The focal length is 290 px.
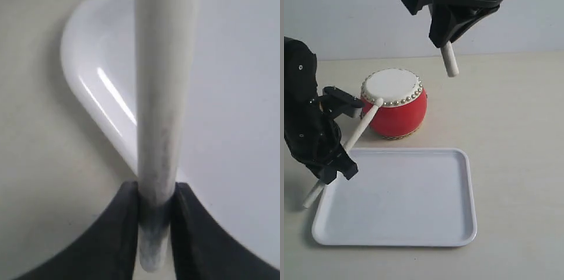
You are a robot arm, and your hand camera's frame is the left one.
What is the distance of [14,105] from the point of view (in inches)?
6.08

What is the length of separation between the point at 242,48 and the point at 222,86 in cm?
2.0

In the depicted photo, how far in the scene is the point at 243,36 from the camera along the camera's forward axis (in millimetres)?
132

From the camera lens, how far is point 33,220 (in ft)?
0.584

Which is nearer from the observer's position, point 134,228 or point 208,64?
point 134,228

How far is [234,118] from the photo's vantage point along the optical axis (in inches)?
5.76

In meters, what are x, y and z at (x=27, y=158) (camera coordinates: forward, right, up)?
(0.164, -0.062, -0.010)

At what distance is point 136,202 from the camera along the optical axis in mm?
101

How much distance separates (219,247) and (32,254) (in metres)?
0.149

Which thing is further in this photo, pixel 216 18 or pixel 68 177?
pixel 68 177

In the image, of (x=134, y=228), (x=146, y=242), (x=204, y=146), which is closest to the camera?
(x=134, y=228)

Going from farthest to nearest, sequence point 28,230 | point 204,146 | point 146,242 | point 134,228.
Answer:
point 28,230
point 204,146
point 146,242
point 134,228

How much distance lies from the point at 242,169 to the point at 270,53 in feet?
0.203

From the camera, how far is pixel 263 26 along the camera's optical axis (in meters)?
0.130

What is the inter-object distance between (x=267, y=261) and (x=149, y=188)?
12.1 centimetres

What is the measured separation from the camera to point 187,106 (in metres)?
0.146

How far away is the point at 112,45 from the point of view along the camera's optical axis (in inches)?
5.41

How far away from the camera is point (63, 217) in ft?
0.574

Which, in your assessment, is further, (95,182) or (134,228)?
(95,182)

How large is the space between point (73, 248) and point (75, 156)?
92mm

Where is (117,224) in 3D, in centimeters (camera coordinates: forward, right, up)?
(8.5, -0.7, -2.4)

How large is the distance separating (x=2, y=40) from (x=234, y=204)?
0.490 feet

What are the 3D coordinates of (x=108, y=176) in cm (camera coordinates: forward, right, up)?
(16.4, -1.8, -2.0)
